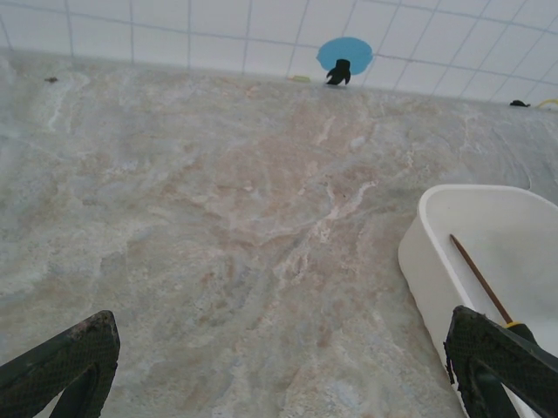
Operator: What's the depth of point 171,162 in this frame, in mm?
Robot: 340 millimeters.
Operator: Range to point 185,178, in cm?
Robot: 33.0 centimeters.
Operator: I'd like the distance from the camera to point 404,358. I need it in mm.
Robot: 257 millimeters.
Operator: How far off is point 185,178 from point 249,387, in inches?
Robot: 7.7 inches.
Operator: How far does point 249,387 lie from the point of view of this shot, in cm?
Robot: 22.2 centimeters.
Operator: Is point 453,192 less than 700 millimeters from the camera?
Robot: Yes.
